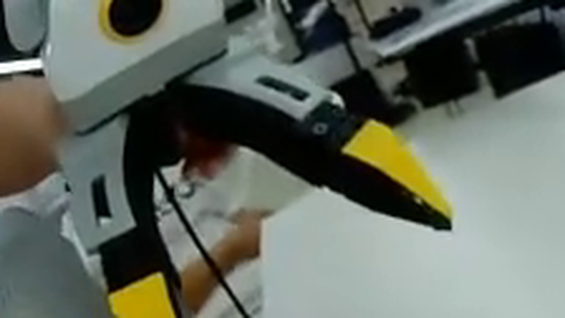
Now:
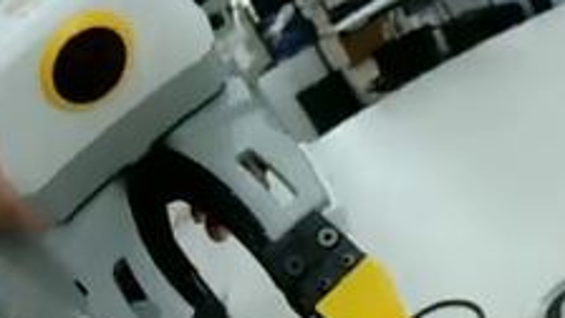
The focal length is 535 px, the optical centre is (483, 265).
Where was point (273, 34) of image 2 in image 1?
[305, 27]
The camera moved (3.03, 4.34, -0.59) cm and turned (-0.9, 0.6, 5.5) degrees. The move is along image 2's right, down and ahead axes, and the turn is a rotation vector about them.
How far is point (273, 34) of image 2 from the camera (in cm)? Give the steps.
In image 1: (305, 27)
Lens distortion: too large to triangulate
Estimated depth ≈ 316.1 cm
